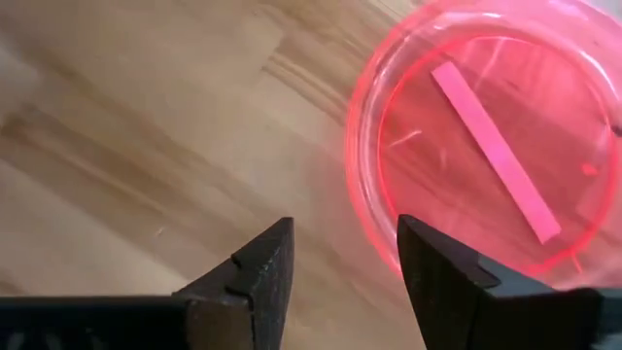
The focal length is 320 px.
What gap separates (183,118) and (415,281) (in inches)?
5.02

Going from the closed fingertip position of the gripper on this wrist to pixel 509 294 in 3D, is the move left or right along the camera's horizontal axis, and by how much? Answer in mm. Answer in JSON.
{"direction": "right", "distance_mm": 25}

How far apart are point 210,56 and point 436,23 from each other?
116 mm

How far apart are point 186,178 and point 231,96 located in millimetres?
46

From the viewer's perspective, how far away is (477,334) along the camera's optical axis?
61 millimetres

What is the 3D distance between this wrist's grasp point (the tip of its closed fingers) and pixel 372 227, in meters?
0.050

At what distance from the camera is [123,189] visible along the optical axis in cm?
15.0

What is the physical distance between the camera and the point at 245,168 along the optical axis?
153 millimetres

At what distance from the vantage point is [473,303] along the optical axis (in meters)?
0.062

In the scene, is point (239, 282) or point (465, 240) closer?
point (239, 282)

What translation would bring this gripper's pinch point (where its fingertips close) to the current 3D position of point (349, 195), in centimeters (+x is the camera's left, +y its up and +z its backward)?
(-0.5, 0.9, -4.6)

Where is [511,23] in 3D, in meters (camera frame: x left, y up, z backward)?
(-0.101, 0.079, -0.163)

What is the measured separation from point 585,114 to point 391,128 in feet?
0.347

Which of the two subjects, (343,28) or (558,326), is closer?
(558,326)

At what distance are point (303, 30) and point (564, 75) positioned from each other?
13.9 cm

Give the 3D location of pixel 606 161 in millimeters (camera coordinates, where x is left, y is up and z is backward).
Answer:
(-153, 7, -165)

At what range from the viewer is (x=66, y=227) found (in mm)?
146

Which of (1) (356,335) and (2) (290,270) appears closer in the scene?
(2) (290,270)

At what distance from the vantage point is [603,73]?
6.54 inches

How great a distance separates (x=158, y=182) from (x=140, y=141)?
0.072ft

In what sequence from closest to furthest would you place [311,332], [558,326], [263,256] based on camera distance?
[558,326]
[263,256]
[311,332]

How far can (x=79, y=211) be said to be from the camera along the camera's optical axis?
5.81 inches

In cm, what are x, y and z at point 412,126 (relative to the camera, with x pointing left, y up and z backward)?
(-4.8, 2.5, -15.8)

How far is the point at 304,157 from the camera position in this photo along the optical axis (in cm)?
15.5

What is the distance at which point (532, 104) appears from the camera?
163 millimetres

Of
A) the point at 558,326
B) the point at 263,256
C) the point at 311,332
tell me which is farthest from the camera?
the point at 311,332

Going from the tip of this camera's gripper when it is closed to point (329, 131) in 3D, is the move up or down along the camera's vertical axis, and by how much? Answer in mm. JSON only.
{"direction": "up", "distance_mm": 40}
